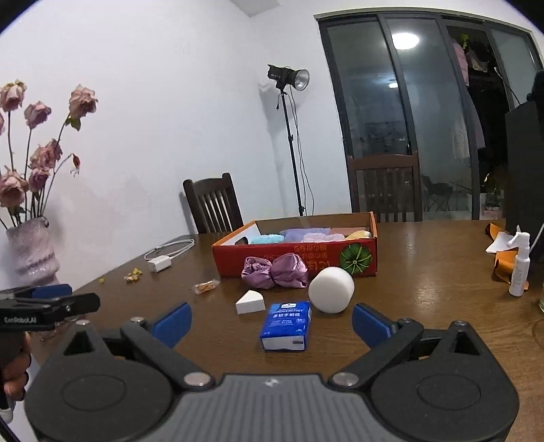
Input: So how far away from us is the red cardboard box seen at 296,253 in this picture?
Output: 45.4 centimeters
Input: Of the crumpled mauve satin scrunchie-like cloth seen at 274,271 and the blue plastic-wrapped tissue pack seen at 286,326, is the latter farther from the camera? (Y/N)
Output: N
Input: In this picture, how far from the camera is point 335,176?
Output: 196.8 centimeters
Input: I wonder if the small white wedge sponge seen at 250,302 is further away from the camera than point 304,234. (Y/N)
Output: N
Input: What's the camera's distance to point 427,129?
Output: 164.8 centimeters
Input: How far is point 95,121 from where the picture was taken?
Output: 62.4 centimeters
